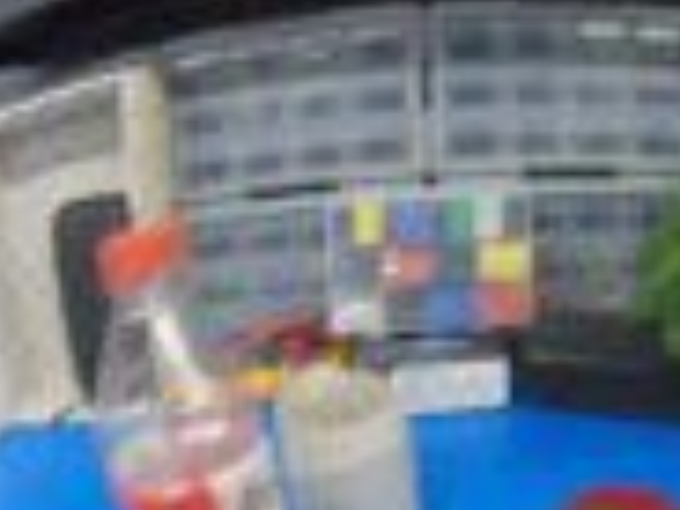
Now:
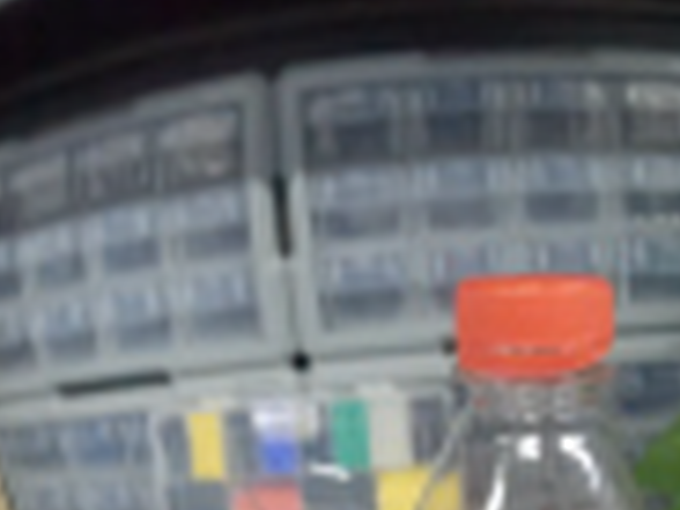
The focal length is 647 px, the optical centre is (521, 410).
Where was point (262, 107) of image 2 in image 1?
[418, 21]
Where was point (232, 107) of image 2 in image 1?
[398, 20]
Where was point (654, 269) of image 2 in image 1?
[654, 136]
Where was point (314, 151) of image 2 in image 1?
[450, 50]
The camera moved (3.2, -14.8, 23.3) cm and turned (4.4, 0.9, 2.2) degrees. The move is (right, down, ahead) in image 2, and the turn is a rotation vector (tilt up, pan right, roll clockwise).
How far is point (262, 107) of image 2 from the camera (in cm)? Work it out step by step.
Same point in image 1: (418, 21)
Lens distortion: too large to triangulate
Estimated depth ≈ 33.0 cm
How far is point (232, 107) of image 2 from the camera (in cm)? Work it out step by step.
Same point in image 1: (398, 20)
Lens distortion: too large to triangulate
Estimated depth ≈ 32.8 cm
